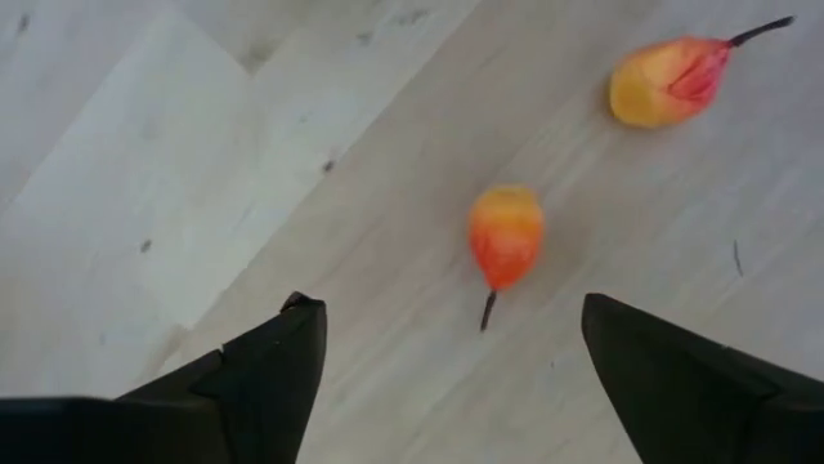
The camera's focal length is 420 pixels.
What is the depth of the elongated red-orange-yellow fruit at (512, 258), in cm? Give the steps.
Real span ≈ 1.9 cm
Edges: (477, 258), (534, 258)
Apparent span = 534 - 477 = 57 px
Distance from the camera = focal length · real span / apparent span = 420 · 1.9 / 57 = 14.0 cm
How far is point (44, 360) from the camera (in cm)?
18.1
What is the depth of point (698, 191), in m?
0.145
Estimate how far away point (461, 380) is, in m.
0.162
